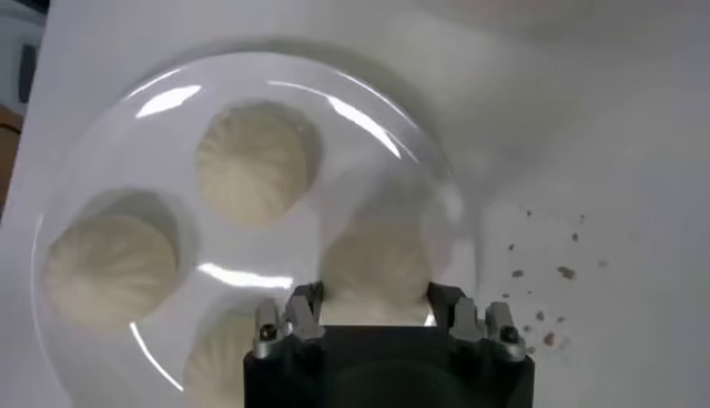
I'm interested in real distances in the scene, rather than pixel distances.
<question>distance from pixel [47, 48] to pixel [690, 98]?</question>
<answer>Around 20 inches, point to point.</answer>
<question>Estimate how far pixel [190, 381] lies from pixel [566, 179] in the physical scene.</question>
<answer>Around 13 inches, point to point.</answer>
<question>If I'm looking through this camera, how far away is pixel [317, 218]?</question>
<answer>The depth is 11 inches.</answer>
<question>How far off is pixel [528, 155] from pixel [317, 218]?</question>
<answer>It's about 7 inches.</answer>
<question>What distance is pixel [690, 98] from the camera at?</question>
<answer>12 inches, roughly.</answer>
